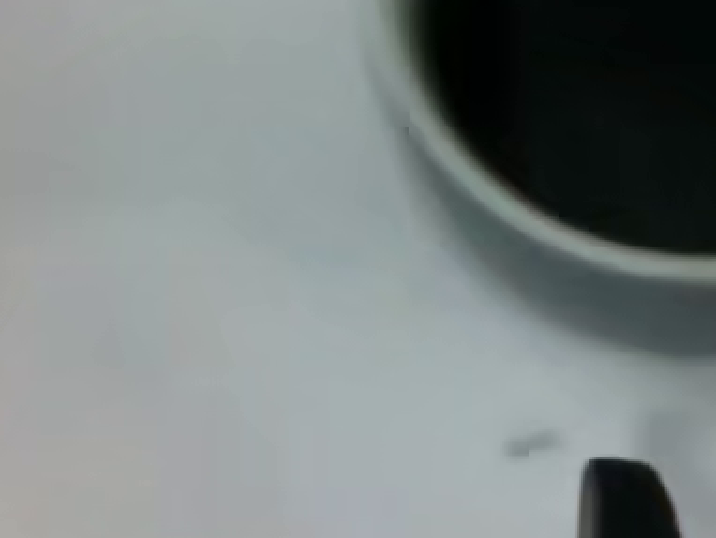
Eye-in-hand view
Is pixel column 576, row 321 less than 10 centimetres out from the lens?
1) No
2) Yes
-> 1
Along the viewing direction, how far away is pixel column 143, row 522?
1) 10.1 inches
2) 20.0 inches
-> 1
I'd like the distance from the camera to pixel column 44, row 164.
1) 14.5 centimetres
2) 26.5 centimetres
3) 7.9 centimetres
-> 2
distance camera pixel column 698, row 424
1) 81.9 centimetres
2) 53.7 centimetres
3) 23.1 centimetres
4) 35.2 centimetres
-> 3
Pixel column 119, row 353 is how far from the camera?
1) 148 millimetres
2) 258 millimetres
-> 2
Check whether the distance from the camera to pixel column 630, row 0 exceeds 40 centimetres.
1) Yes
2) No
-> 2
